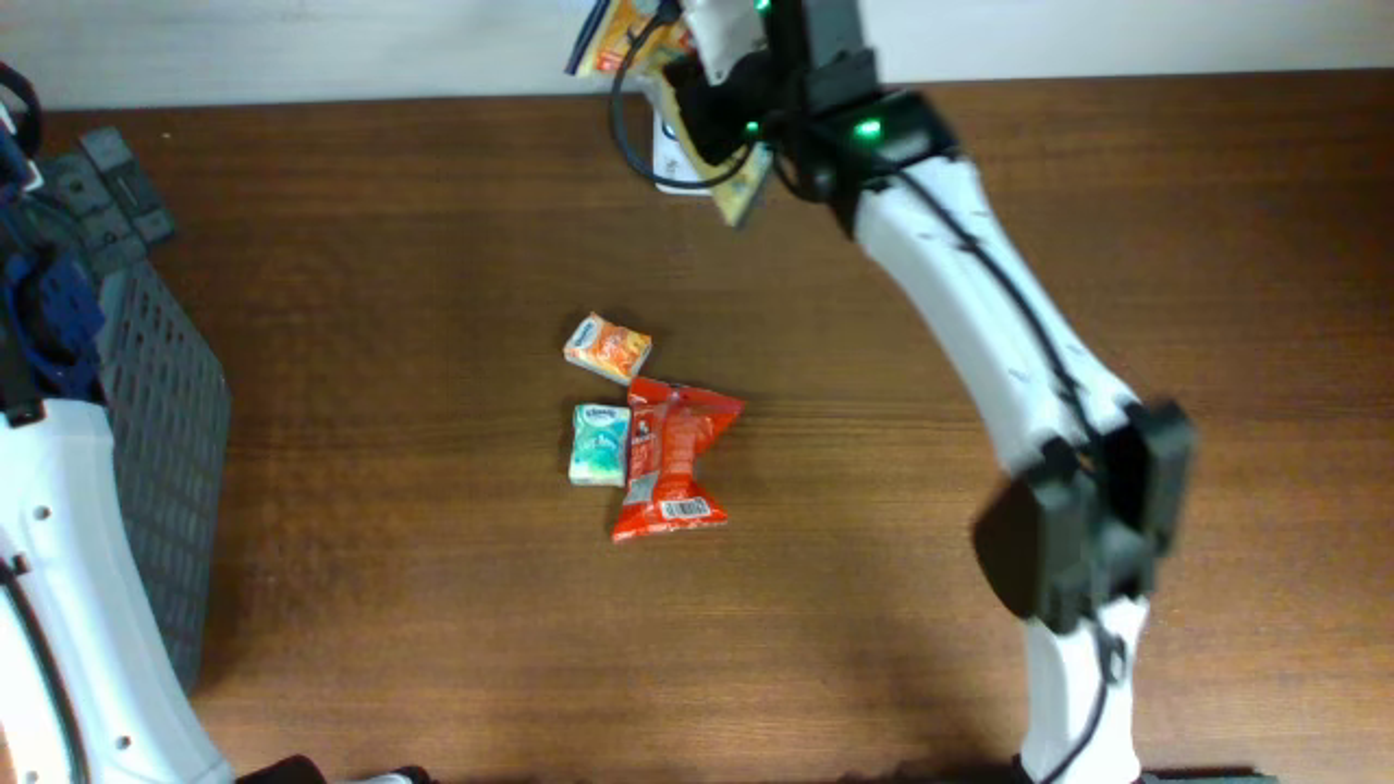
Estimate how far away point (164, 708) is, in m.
0.397
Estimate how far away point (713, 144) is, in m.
0.718
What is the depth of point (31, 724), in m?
0.372
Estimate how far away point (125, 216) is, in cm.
55.1
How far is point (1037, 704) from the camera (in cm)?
64.4
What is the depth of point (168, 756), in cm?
38.3
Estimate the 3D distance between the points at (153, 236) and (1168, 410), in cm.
56.7
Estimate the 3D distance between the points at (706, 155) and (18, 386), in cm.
46.3
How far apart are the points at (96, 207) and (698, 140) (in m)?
0.377
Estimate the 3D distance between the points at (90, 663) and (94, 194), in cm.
28.4
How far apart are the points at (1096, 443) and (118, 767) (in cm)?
46.0
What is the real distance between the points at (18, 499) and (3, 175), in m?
0.154
